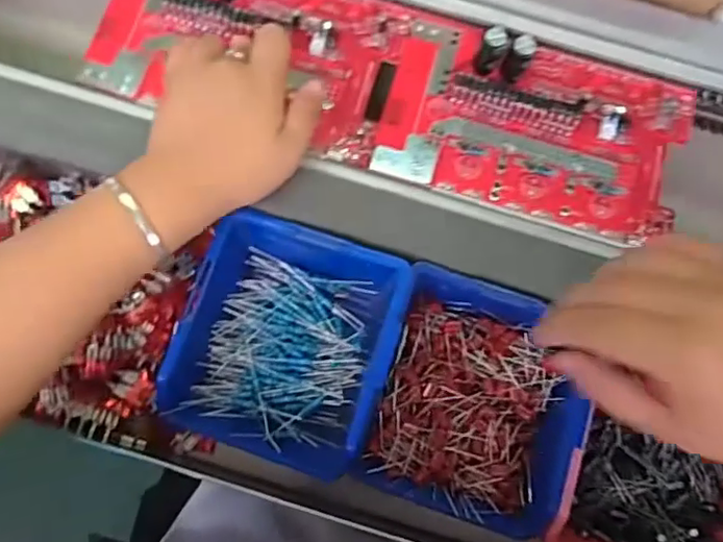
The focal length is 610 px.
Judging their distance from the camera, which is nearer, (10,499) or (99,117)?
(99,117)

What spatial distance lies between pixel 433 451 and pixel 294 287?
5.34 inches

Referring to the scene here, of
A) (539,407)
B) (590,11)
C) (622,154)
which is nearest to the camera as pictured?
(539,407)

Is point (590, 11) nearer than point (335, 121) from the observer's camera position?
No

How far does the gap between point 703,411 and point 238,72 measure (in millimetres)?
279

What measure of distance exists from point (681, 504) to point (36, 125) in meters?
0.46

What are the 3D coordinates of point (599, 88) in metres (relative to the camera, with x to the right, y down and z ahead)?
(0.161, -0.124, 0.423)

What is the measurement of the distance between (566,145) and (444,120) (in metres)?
0.08

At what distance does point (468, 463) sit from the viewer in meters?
0.37

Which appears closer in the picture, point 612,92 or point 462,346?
point 462,346

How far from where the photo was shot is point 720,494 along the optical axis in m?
0.37

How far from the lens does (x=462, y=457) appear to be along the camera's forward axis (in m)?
0.37

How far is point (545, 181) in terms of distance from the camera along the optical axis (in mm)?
404

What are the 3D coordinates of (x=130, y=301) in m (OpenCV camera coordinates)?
(-0.148, 0.020, 0.384)

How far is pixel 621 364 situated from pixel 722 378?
36 mm

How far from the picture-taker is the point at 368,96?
0.41 metres

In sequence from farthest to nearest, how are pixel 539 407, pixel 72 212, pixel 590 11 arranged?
pixel 590 11 → pixel 539 407 → pixel 72 212

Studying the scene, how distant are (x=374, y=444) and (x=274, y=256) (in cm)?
13.7

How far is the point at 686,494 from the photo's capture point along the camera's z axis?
0.37m

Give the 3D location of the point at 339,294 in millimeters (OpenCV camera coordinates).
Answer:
(-15, 16, 403)

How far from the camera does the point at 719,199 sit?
56.7 centimetres

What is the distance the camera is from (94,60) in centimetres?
40.1

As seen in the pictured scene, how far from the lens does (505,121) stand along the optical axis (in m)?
0.41
